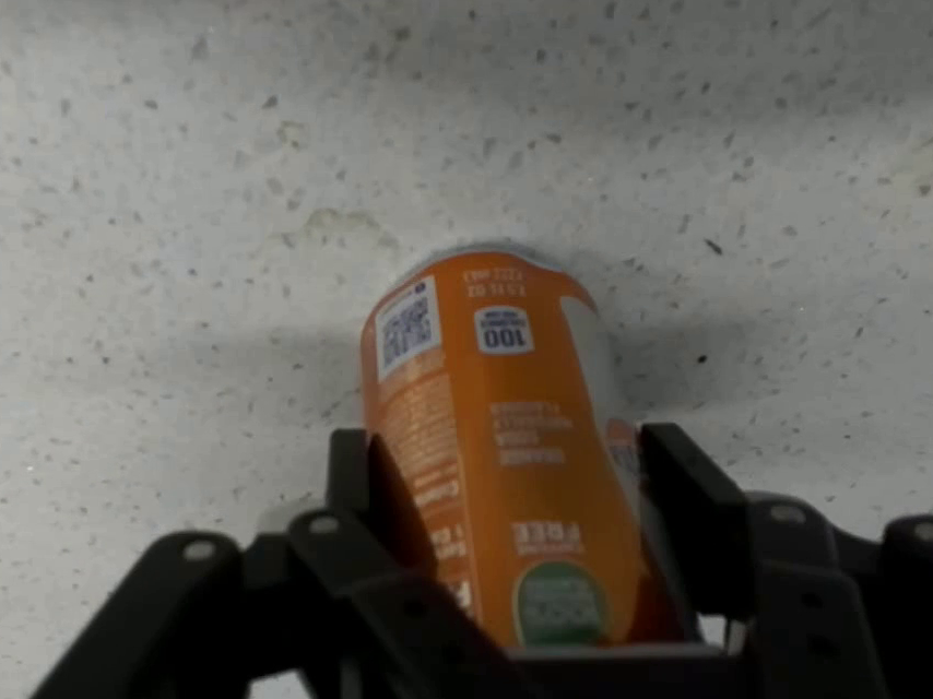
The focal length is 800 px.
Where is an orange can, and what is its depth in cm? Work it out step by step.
Pixel: (509, 381)
Opposite edges: (388, 490), (632, 428)
Span in pixels = √((632 − 388)² + (490 − 428)²) = 252 px
Physical span ≈ 4.7 cm
Distance = focal length × physical span / span in pixels = 800 × 4.7 / 252 = 14.9 cm
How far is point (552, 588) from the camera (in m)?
0.12
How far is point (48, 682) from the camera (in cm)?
9.2
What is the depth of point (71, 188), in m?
0.16
